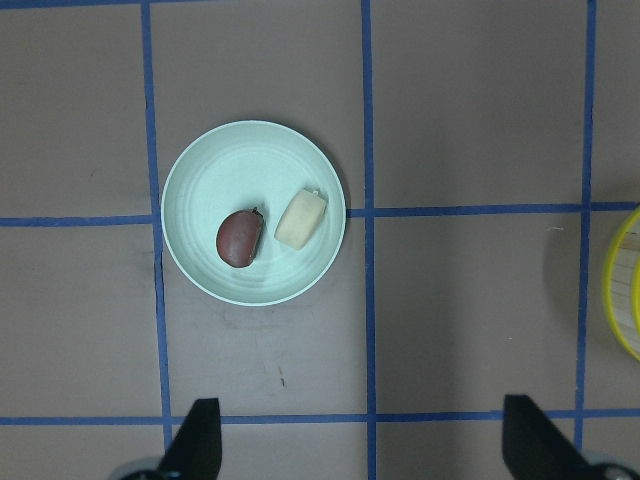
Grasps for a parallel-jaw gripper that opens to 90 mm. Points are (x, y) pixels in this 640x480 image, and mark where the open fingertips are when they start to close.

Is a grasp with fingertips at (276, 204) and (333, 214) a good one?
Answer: Yes

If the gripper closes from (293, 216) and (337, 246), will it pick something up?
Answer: No

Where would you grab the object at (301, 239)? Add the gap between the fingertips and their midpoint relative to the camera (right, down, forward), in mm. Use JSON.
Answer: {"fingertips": [[278, 205], [324, 232]], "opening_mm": 59, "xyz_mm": [-25, -22, 512]}

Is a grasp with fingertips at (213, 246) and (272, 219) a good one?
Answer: Yes

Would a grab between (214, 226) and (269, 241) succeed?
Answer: Yes

